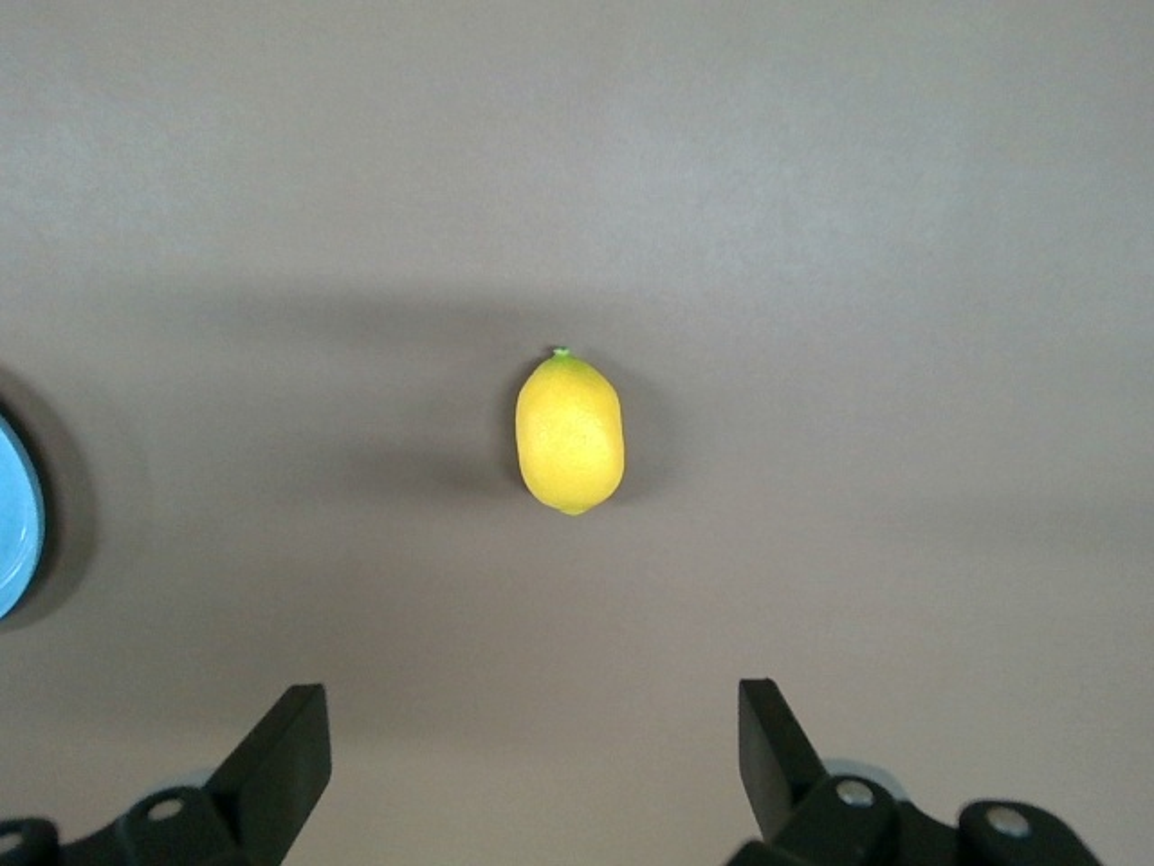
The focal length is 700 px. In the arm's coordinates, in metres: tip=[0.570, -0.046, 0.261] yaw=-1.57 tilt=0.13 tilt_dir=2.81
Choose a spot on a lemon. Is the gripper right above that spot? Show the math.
Lemon: at (570, 441)
Spot straight below the gripper: (573, 457)
Offset right in the picture ≈ -0.001 m
Offset up in the picture ≈ 0.009 m
Picture right, in the arm's axes = (cos(yaw), sin(yaw)) = (cos(-1.57), sin(-1.57)) = (0.001, -1.000)
Picture up, in the arm's axes = (-sin(yaw), cos(yaw)) = (1.000, 0.001)
Move = offset right · picture right + offset up · picture up = -0.001 · (0.001, -1.000) + 0.009 · (1.000, 0.001) = (0.009, 0.001) m
New position = tip + move = (0.570, -0.046) + (0.009, 0.001) = (0.579, -0.045) m
Length of the move = √(0.009² + 0.001²) = 0.009 m
Lined up (within 0.02 m)? 0.009 < 0.02, so yes
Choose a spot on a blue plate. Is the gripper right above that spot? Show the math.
Blue plate: at (22, 497)
Spot straight below the gripper: (573, 457)
Offset right in the picture ≈ -0.334 m
Offset up in the picture ≈ -0.036 m
Picture right, in the arm's axes = (cos(yaw), sin(yaw)) = (cos(-1.57), sin(-1.57)) = (0.001, -1.000)
Picture up, in the arm's axes = (-sin(yaw), cos(yaw)) = (1.000, 0.001)
Move = offset right · picture right + offset up · picture up = -0.334 · (0.001, -1.000) + (-0.036) · (1.000, 0.001) = (-0.036, 0.334) m
New position = tip + move = (0.570, -0.046) + (-0.036, 0.334) = (0.534, 0.288) m
Length of the move = √((-0.036)² + 0.334²) = 0.336 m
Lined up (within 0.02 m)? 0.336 ≥ 0.02, so no
